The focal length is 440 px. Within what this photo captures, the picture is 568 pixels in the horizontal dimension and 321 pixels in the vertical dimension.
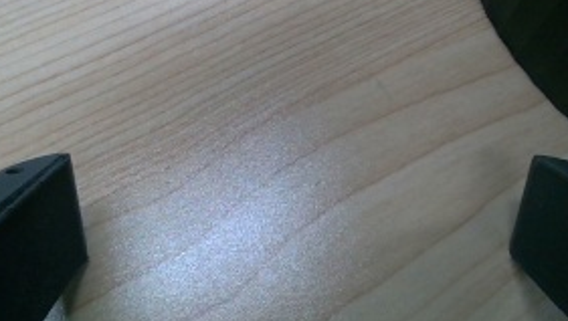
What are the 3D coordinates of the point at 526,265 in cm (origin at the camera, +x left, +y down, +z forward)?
(-5.1, 2.2, 9.2)

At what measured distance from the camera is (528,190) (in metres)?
0.083

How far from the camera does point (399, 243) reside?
0.319ft

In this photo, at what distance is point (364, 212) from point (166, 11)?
0.253ft

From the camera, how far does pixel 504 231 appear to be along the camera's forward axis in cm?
10.0

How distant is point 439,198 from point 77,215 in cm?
7.8

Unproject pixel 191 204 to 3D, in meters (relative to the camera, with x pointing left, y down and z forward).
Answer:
(0.021, 0.010, 0.099)

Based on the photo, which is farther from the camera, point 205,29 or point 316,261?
point 205,29

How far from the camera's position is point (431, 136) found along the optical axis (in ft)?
0.359

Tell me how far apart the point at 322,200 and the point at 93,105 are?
0.061m

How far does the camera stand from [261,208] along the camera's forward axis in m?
0.099

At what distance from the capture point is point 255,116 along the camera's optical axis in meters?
0.110

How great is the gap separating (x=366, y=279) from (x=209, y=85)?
0.061 metres

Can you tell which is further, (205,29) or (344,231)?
(205,29)

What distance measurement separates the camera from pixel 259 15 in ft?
0.405

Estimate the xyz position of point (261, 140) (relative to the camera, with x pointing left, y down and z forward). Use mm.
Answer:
(5, -5, 107)

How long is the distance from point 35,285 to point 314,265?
0.175ft

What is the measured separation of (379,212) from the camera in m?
0.100

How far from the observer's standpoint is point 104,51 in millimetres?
116
